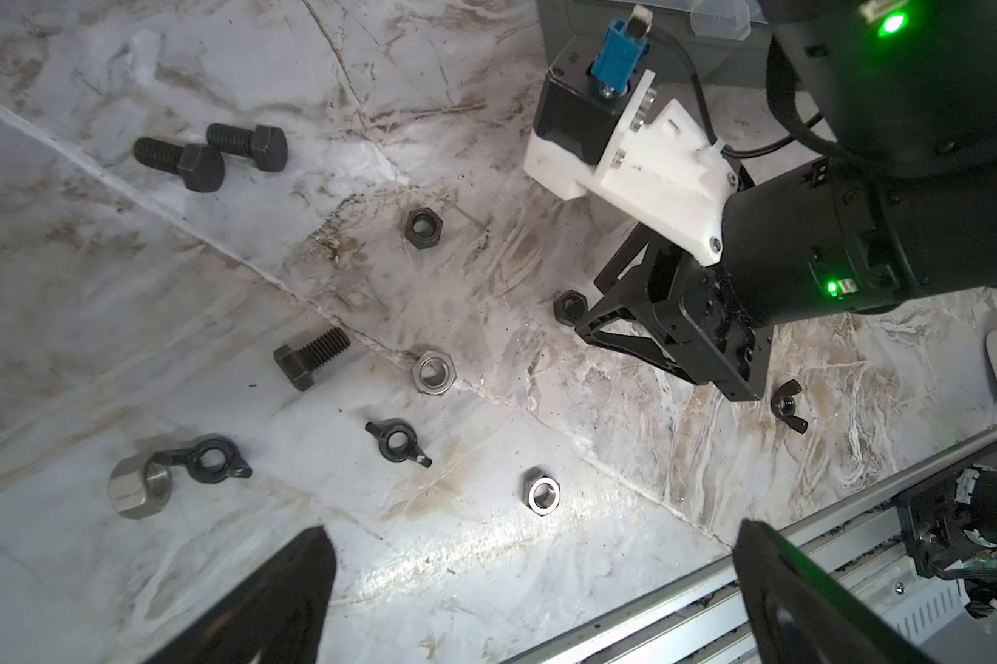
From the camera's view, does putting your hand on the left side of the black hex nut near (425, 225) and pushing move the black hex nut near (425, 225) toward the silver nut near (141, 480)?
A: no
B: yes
A
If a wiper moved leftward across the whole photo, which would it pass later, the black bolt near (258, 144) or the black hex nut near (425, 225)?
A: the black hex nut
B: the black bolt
B
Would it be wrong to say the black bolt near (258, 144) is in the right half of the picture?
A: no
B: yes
B
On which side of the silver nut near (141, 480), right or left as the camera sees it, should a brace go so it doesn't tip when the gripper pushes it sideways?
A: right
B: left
B
